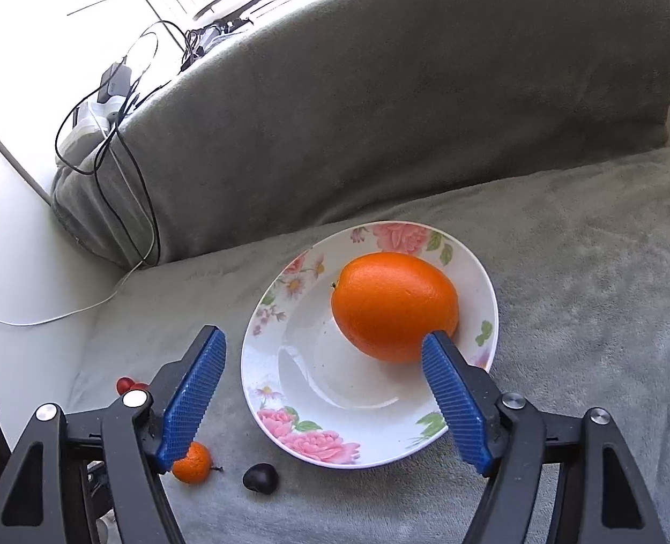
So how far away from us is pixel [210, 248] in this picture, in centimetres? 42.8
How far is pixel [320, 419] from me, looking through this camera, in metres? 0.201
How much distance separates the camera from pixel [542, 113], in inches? 8.6
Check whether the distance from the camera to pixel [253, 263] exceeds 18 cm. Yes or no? yes
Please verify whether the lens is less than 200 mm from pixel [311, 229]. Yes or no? no
